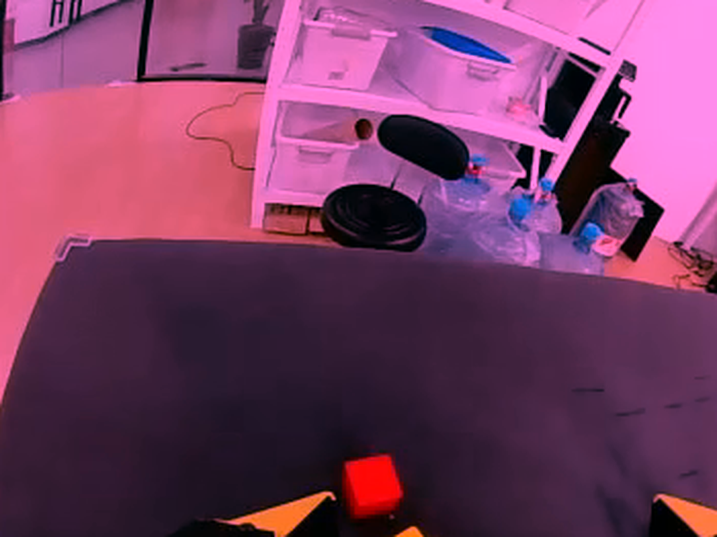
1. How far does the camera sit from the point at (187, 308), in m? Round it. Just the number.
0.4
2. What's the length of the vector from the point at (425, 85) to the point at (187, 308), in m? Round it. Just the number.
1.3
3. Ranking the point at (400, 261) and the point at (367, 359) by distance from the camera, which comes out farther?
point at (400, 261)
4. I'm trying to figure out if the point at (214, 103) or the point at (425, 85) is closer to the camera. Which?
point at (425, 85)
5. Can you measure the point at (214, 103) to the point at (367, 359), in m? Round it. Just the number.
2.7
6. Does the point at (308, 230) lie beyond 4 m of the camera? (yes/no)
No
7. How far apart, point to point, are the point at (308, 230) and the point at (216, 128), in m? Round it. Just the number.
1.1
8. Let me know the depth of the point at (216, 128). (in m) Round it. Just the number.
2.3
